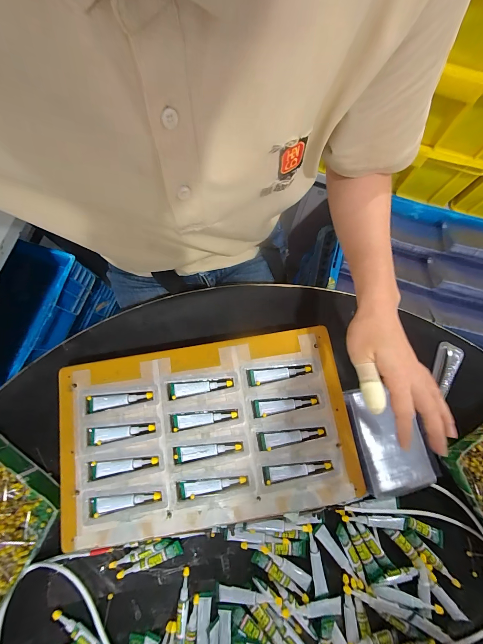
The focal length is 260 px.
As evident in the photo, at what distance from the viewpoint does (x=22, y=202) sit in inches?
9.31

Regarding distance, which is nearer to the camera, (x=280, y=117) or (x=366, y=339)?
(x=280, y=117)

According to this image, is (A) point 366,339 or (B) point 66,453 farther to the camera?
(B) point 66,453

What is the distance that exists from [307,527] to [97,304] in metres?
0.91

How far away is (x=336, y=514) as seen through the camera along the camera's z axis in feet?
1.19

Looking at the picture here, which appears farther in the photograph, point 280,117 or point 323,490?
point 323,490

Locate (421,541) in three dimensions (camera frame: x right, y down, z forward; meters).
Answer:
(0.241, 0.294, 0.352)

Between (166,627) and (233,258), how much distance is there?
19.69 inches

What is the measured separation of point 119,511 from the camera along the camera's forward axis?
1.092ft

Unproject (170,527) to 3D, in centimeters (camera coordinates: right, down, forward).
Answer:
(-8.8, 25.6, 32.7)

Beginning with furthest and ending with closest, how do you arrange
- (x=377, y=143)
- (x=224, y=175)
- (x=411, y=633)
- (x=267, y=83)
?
(x=411, y=633) > (x=377, y=143) > (x=224, y=175) > (x=267, y=83)

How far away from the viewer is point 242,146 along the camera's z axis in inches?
7.60

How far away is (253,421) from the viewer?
0.36 metres

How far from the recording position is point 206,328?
0.43 metres

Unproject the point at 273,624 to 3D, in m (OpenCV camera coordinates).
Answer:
(0.040, 0.378, 0.329)

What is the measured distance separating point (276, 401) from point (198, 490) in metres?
0.15

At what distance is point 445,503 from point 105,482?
0.46m

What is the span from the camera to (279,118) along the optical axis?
0.18 m

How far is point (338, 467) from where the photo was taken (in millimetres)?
345

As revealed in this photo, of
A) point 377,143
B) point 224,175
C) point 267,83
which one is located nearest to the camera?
point 267,83

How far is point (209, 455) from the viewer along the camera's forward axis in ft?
1.14

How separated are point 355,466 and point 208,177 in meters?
0.38

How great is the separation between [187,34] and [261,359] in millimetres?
318
